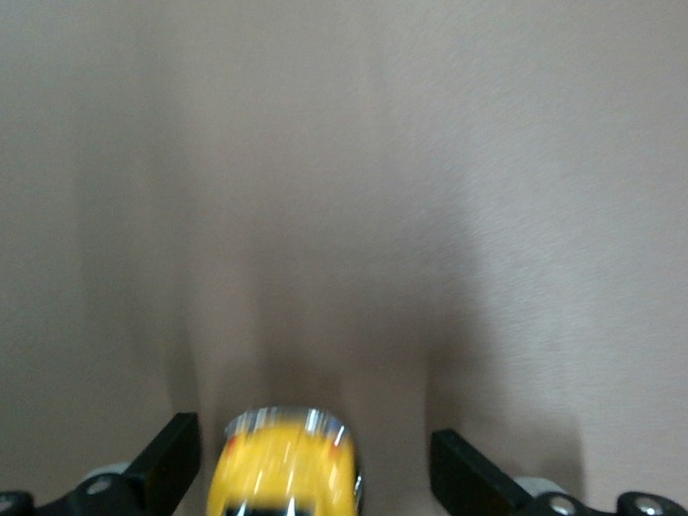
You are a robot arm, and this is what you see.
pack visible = No.
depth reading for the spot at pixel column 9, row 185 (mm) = 163
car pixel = column 285, row 471
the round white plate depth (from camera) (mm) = Not found.
